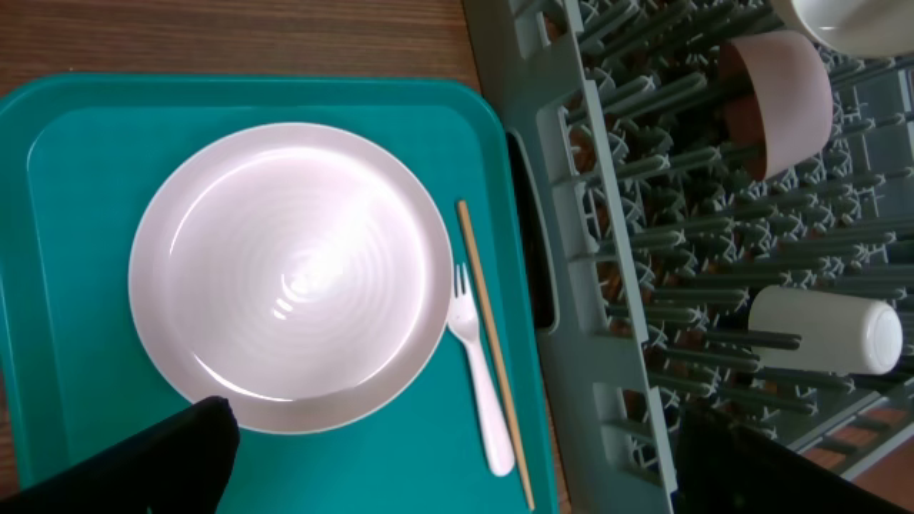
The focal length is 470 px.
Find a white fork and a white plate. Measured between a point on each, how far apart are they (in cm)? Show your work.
White fork: at (461, 314), depth ~ 33.0 cm
White plate: at (293, 264), depth ~ 29.0 cm
Difference in the image plane ~ 11.2 cm
Depth difference = 33.0 - 29.0 = 4.0 cm
Straight-line distance = sqrt(difference in the image plane**2 + depth difference**2) = sqrt(11.2**2 + 4.0**2) = 11.9 cm
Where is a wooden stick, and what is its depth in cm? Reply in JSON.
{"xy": [461, 204], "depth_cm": 33.8}
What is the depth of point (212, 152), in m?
0.262
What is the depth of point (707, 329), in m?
0.412
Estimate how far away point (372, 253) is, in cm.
31.0
